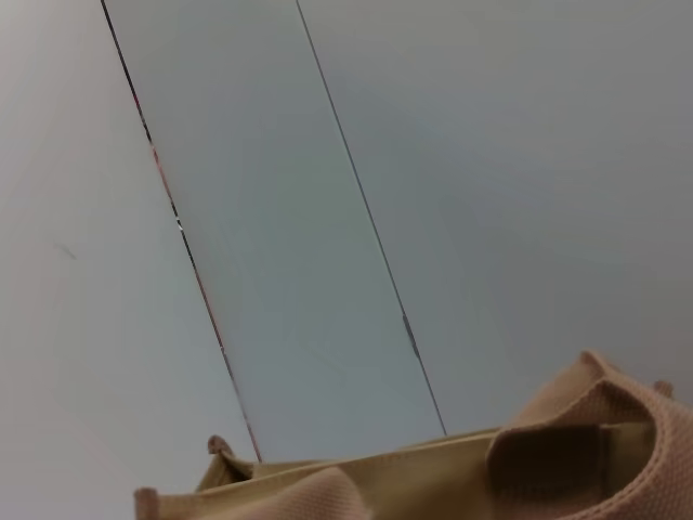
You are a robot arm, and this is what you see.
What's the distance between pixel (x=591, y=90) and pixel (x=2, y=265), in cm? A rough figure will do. 71 cm.
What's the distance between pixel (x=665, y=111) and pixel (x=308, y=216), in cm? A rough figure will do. 41 cm.
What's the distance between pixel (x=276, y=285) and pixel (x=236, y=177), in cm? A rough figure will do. 15 cm.
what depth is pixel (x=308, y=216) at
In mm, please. 757 mm.
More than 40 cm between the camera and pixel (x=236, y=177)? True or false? True.
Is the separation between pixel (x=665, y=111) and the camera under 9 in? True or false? False.
